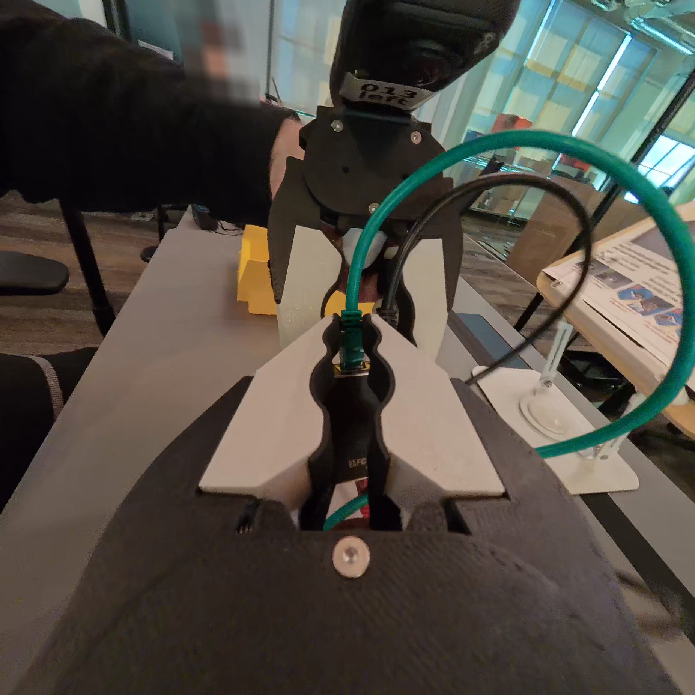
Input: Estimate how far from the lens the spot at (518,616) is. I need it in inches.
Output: 1.7 in.
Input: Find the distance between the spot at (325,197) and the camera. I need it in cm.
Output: 14.9 cm.
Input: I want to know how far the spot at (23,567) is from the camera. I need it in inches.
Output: 8.5 in.
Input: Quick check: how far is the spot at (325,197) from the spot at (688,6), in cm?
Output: 611.5 cm.
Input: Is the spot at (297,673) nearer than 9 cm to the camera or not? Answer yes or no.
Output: Yes.
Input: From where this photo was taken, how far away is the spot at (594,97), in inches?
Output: 183.5 in.
